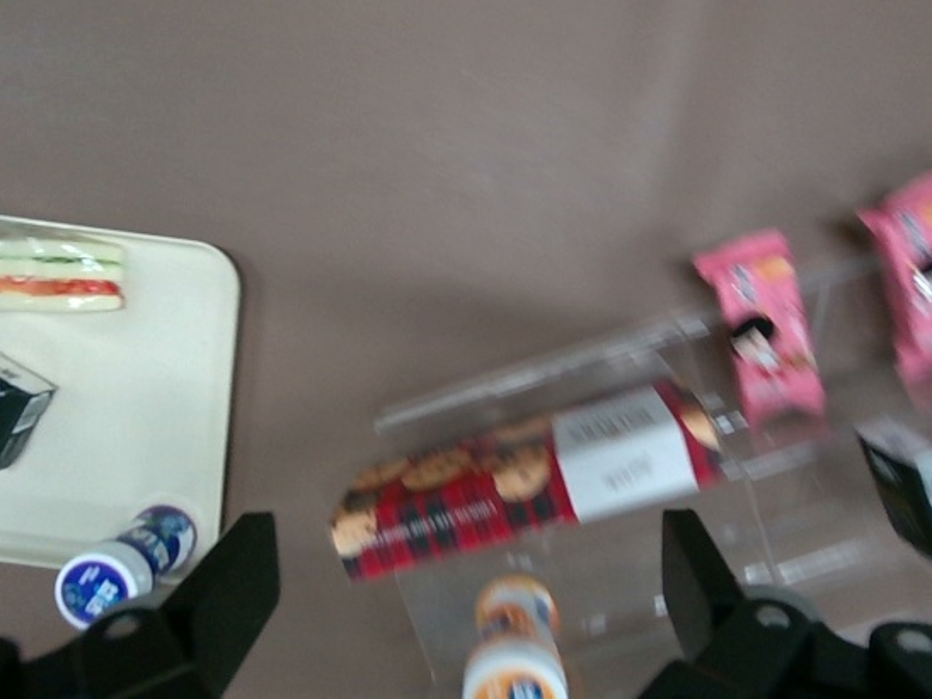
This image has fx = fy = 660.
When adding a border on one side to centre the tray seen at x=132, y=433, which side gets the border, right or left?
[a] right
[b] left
b
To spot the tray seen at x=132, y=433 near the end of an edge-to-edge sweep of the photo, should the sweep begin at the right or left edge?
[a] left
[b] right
b
